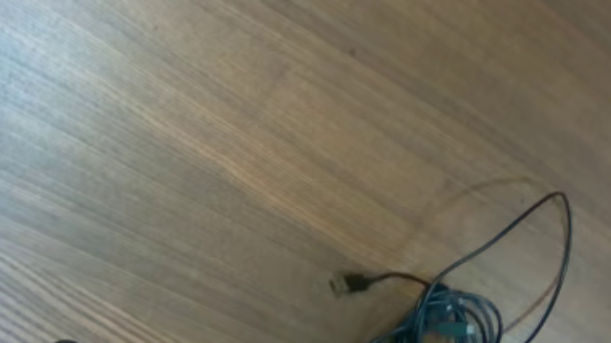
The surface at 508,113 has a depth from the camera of 46 centimetres.
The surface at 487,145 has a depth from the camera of 46 centimetres.
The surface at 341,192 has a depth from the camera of 42 centimetres.
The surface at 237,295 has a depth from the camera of 40 centimetres.
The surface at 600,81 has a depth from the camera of 49 centimetres.
